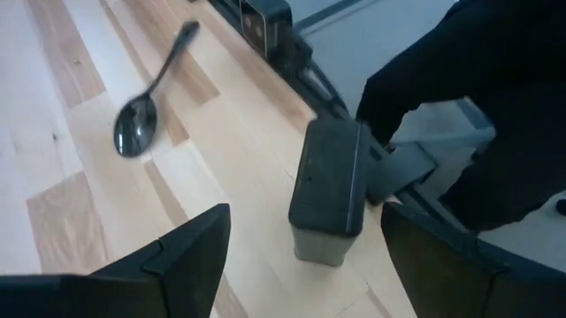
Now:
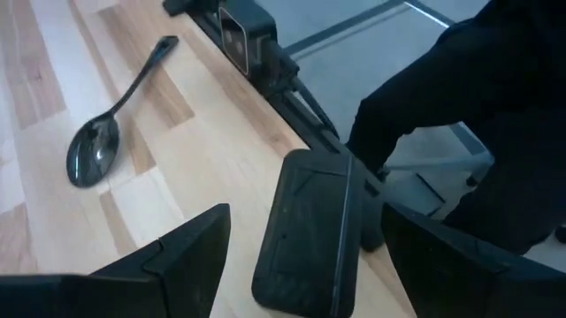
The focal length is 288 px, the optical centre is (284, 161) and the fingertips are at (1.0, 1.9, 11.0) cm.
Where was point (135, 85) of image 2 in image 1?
[165, 68]
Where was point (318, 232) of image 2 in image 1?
[335, 177]
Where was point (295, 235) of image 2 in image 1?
[318, 178]
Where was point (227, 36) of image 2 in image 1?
[246, 22]
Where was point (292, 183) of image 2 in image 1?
[314, 142]
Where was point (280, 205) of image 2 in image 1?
[307, 157]
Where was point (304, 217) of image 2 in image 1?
[324, 167]
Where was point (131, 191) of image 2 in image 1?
[170, 160]
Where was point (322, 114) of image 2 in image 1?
[332, 89]
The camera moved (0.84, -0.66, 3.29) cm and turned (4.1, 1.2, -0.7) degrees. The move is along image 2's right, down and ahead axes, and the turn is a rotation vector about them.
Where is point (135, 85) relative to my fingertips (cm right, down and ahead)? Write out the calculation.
In image 1: (165, 68)
Lens distortion: small
Without the rotation = (165, 68) rotated by (-4.1, -1.2, 0.7) degrees = (161, 88)
Disparity in x = 161 - 135 = 26 px
Pixels from centre = 161 - 284 = -123 px
Depth = (focal length · move right - pixels from centre · move ahead) / disparity = (288 · 0.84 - (-123) · 3.29) / 26 = (241.92 - (-404.67)) / 26 = 646.59 / 26 = 24.9 cm
Right of the camera ≈ -13.1 cm
Down from the camera ≈ -6.7 cm
Offset = (right, down, depth) - fingertips = (-13.1, -6.7, 24.9) - (1.0, 1.9, 11.0) = (-14.1, -8.6, 13.9) cm
Would closing now pinch that exact spot? no
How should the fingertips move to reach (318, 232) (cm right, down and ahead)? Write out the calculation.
In image 1: (335, 177)
Lens distortion: small
Without the rotation = (335, 177) rotated by (-4.1, -1.2, 0.7) degrees = (329, 198)
Disparity in y = 198 - 232 = -34 px
Pixels from centre = 198 - 161 = 37 px
Depth = (focal length · move down - pixels from centre · move ahead) / disparity = (288 · (-0.66) - 37 · 3.29) / (-34) = (-190.08 - 121.73) / (-34) = -311.81 / (-34) = 9.2 cm
Right of the camera = (x - centre x) · depth / focal length = (318 - 284) · 9.2 / 288 = 1.1 cm
Down from the camera = (y - centre y) · depth / focal length = (232 - 161) · 9.2 / 288 = 2.3 cm
Offset = (right, down, depth) - fingertips = (1.1, 2.3, 9.2) - (1.0, 1.9, 11.0) = (0.1, 0.4, -1.8) cm
Would closing now pinch that exact spot? yes
